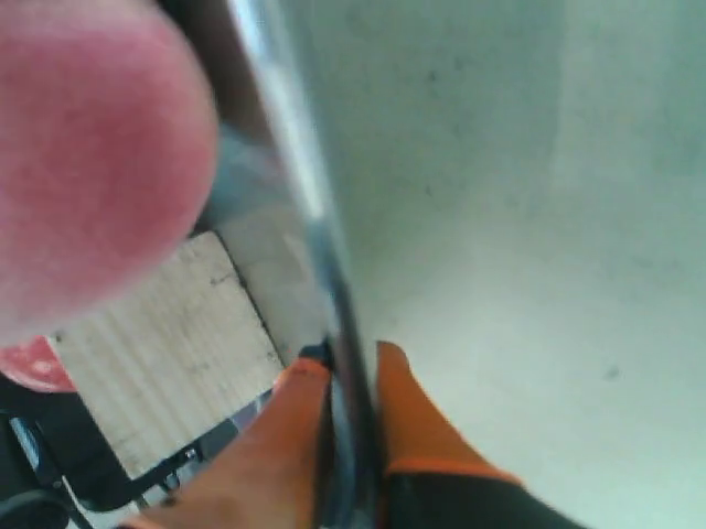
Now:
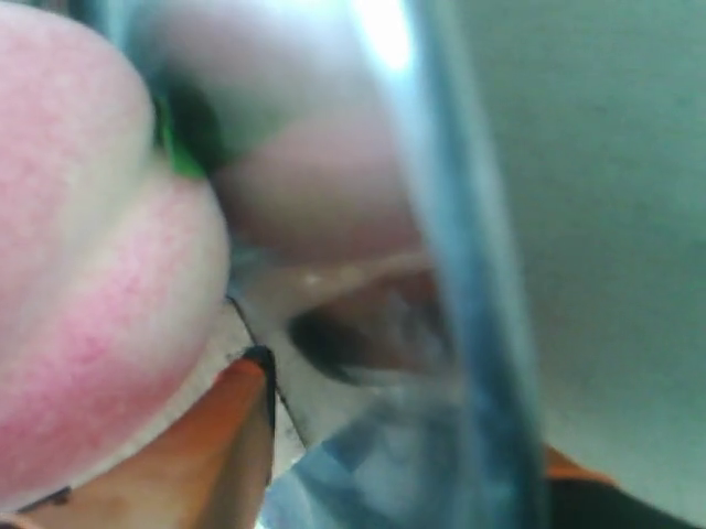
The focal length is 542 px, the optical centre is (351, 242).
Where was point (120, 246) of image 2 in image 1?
out of view
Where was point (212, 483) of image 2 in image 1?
on the gripper
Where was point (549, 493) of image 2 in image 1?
on the gripper
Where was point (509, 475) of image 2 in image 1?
on the gripper
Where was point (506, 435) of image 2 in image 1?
on the gripper
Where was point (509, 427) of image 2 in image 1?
on the gripper
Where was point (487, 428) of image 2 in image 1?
on the gripper
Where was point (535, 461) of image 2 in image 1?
on the gripper
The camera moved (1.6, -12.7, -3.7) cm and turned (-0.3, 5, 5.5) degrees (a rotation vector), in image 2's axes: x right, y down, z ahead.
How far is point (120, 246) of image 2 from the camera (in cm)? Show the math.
Same point in image 1: out of view, so can't triangulate
Depth by eye ≈ 8.3 cm
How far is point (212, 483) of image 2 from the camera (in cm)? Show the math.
Same point in image 1: it moves with the camera, so can't triangulate
Depth by eye ≈ 6.7 cm
